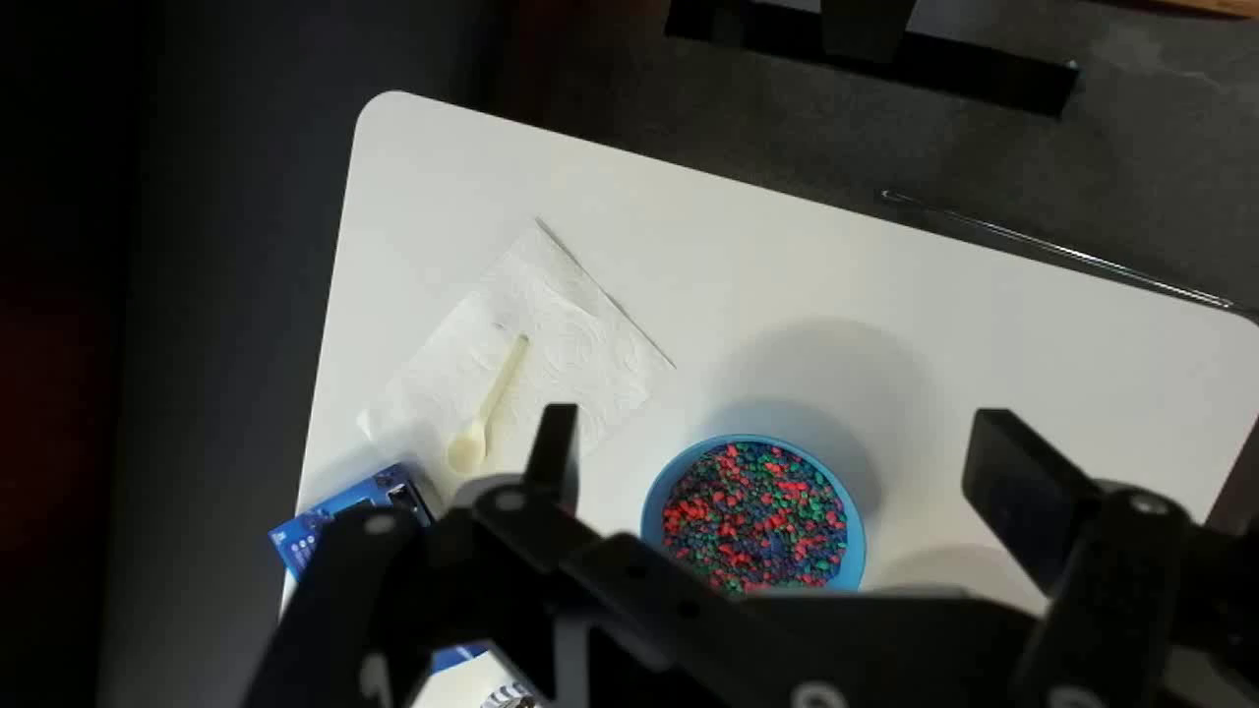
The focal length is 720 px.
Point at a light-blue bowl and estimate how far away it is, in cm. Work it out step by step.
Pixel: (757, 516)
Endpoints: (642, 517), (857, 510)
Size in the image = sqrt((857 - 642)**2 + (517 - 510)**2) = 215 px
True size ~ 17.0 cm
Distance = focal length * true size / size in the image = 720 * 17.0 / 215 = 56.9 cm
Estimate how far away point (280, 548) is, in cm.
71.7
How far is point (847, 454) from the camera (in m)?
0.600
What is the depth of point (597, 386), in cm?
64.5
